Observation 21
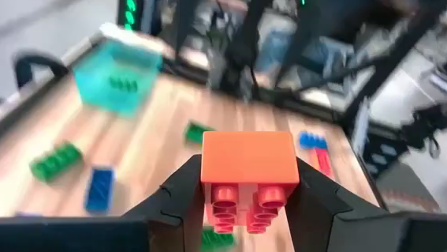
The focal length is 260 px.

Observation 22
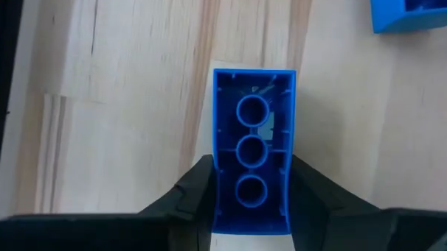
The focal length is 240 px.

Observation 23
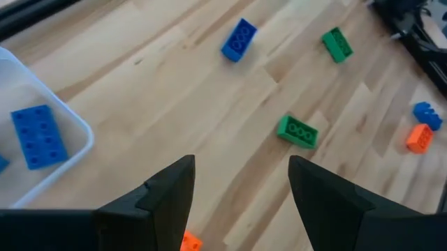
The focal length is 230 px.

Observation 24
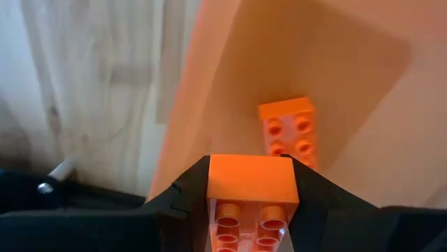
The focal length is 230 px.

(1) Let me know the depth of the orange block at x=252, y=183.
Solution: about 7.8 centimeters
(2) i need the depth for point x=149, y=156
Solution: about 19.5 centimeters
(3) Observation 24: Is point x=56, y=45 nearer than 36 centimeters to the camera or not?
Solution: yes
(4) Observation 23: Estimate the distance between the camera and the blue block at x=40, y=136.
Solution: about 23.7 centimeters
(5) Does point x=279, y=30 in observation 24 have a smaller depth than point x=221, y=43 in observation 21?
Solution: yes
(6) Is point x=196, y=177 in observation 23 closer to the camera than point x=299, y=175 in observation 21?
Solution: no
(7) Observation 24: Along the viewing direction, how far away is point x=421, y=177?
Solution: about 18.1 centimeters
